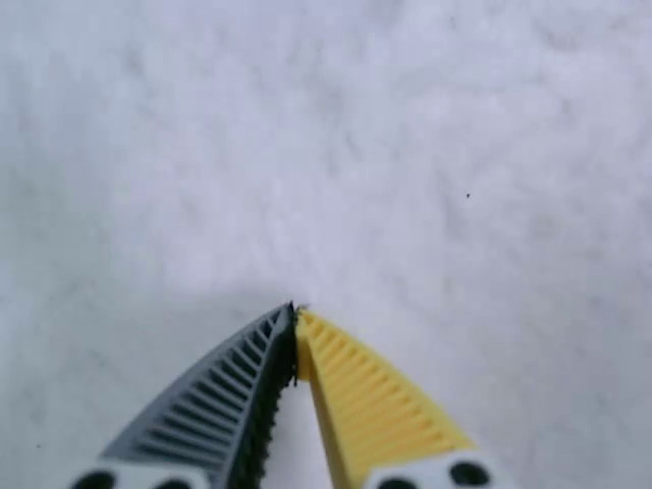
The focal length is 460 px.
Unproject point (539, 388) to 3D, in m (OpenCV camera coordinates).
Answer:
(0.062, 0.042, 0.134)

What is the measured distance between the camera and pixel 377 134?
148 mm

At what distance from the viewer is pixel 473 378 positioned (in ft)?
0.45

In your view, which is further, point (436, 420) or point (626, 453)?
point (626, 453)

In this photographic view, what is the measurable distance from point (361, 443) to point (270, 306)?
6.6 centimetres

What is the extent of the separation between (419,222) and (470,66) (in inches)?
2.09

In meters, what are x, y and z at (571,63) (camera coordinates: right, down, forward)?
(0.077, -0.057, 0.145)

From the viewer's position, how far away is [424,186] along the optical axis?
5.68 inches

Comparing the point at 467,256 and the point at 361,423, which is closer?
the point at 361,423

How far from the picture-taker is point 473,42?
14.9cm

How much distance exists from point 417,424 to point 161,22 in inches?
5.94

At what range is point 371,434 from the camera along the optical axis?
0.09 m

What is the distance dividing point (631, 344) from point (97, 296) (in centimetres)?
16.2

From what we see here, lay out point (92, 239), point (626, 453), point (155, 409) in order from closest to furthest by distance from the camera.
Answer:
point (155, 409) < point (626, 453) < point (92, 239)

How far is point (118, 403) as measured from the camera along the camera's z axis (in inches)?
5.60

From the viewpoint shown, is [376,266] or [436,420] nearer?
[436,420]

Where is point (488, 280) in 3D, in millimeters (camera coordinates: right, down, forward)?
(49, 11, 139)

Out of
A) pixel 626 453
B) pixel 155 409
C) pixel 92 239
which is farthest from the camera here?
pixel 92 239

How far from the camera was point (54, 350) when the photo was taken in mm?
146

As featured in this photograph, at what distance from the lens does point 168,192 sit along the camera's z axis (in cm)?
15.1

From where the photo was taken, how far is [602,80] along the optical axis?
14.4 cm

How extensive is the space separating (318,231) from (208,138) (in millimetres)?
48

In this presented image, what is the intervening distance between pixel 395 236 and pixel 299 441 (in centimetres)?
6.8
